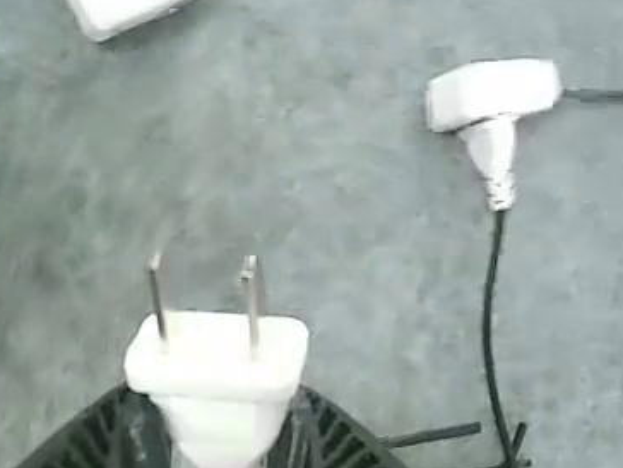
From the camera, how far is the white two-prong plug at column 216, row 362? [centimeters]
It's roughly 10.7 cm from the lens.
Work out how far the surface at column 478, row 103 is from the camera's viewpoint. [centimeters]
I'd estimate 32.3 cm.
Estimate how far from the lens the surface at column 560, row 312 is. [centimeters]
About 37.3 cm from the camera.
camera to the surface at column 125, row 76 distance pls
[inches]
11.5 in from the camera.
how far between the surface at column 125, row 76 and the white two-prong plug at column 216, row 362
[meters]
That's roughly 0.210 m.
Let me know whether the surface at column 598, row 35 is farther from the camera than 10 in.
Yes
